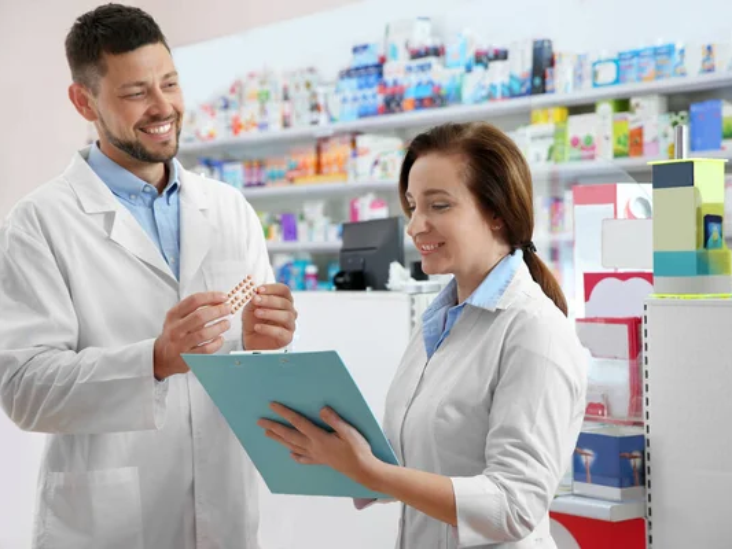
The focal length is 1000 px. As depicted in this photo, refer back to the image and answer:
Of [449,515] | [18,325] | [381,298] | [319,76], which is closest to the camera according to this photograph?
[449,515]

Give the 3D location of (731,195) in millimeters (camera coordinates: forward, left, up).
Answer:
(5108, -1874, 405)

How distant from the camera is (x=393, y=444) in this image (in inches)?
67.3

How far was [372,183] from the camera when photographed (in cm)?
686

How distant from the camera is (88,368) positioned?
6.26 ft

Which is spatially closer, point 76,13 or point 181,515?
point 181,515

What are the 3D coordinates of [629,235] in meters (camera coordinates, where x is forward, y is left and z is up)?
(2.60, -0.69, 0.10)

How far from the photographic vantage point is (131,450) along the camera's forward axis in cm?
202

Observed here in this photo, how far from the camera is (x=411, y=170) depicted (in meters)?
1.76

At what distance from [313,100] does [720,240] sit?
535cm

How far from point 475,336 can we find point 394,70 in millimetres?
5256

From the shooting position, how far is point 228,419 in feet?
5.52

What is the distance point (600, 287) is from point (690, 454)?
0.65 meters

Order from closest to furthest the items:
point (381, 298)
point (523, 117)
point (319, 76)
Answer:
point (381, 298), point (523, 117), point (319, 76)

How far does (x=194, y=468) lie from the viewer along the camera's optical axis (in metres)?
2.06

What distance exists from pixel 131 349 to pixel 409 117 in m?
4.86

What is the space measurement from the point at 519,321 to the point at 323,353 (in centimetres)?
34

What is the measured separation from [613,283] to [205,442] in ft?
3.90

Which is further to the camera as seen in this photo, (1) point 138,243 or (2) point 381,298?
(2) point 381,298

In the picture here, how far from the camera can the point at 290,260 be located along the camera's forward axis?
7590 millimetres

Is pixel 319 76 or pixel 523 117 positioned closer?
pixel 523 117

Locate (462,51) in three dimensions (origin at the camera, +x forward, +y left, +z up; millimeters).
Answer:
(6355, -614, 1424)

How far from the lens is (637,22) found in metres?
5.69
